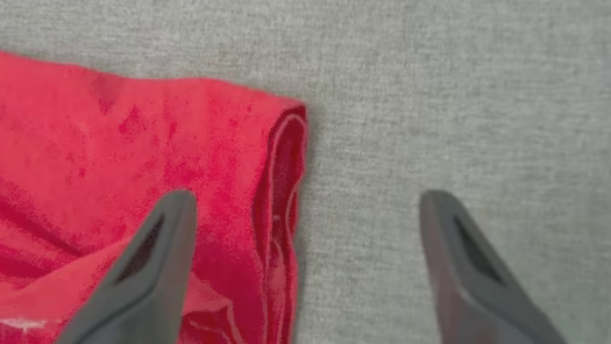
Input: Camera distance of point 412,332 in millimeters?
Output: I'd estimate 162mm.
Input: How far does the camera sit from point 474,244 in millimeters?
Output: About 93mm.
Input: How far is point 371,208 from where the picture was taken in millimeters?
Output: 168mm from the camera.
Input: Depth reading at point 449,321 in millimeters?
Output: Point 449,321 sits about 89mm away.
